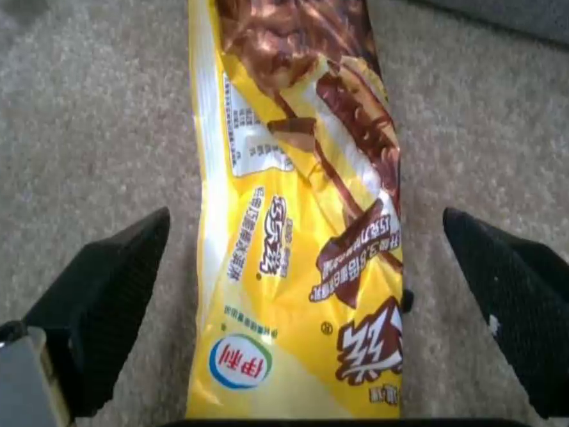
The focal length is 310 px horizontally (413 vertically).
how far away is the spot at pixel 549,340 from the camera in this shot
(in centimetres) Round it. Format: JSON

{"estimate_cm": 7}

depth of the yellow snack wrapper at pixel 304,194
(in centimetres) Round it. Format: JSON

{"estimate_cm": 13}

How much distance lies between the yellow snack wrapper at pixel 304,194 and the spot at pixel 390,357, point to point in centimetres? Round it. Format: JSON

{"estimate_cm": 5}

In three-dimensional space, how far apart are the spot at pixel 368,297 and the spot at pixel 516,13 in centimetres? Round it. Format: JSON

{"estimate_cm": 14}

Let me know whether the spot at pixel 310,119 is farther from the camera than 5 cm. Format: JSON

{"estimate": true}

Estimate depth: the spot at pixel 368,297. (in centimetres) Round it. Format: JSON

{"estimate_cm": 11}

